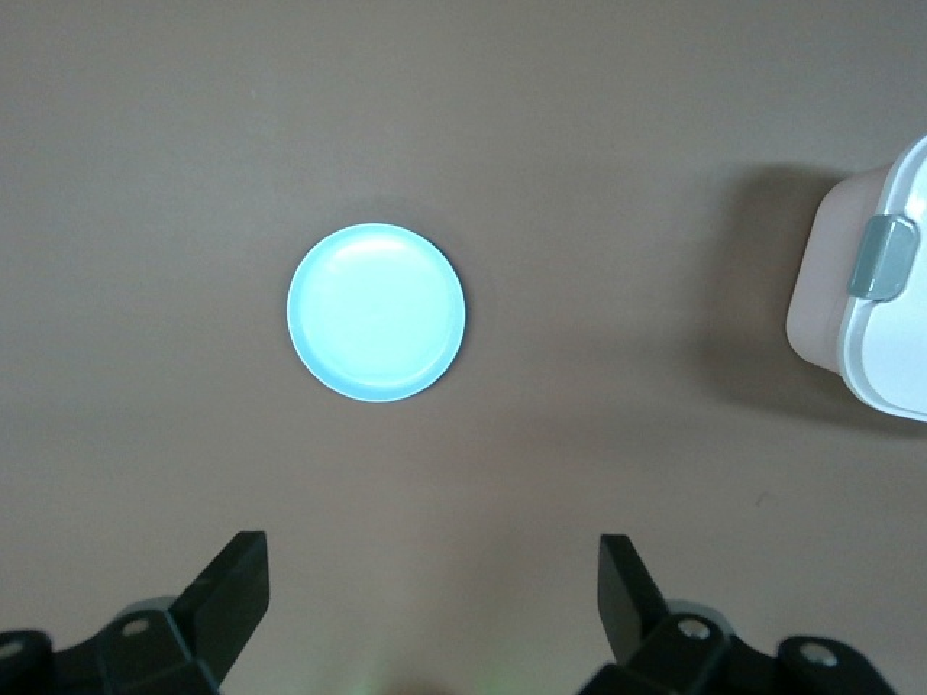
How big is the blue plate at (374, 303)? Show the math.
Real size ≈ 18.6 cm
Edges: (375, 223), (375, 401)
Size in pixels = 401 - 223 = 178 px
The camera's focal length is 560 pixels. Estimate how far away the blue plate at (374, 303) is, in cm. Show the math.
Distance from the camera = focal length × real size / size in pixels = 560 × 18.6 / 178 = 58.5 cm
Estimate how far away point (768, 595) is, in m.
0.646
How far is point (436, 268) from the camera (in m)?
0.581
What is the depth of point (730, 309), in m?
0.594
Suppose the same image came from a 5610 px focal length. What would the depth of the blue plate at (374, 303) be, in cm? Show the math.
Distance from the camera = focal length × real size / size in pixels = 5610 × 18.6 / 178 = 586.2 cm
